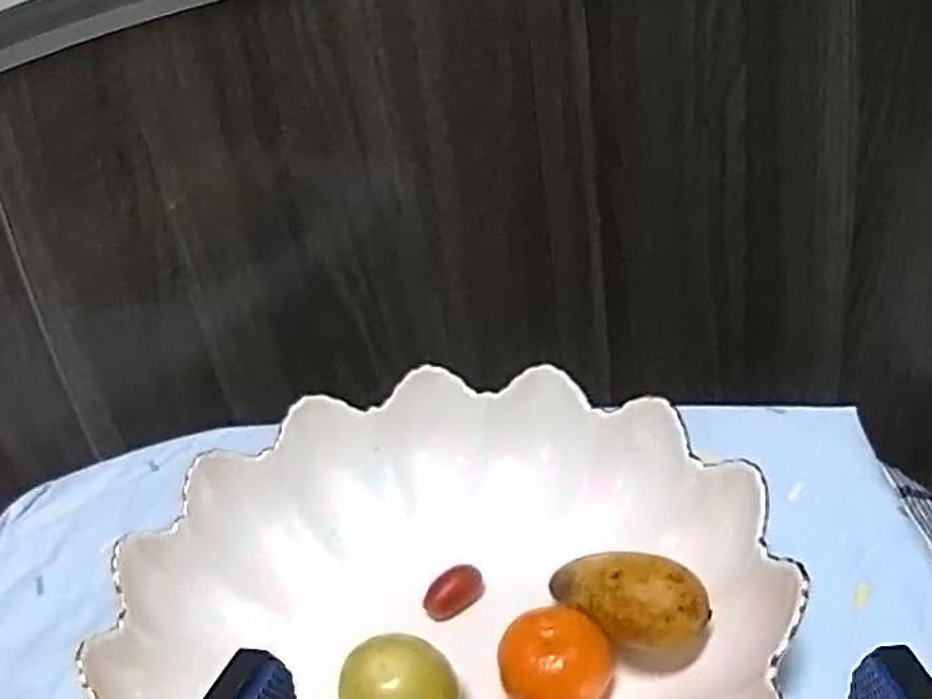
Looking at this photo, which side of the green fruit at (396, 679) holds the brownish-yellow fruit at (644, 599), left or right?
right

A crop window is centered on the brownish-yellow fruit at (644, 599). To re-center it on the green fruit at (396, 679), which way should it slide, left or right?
left

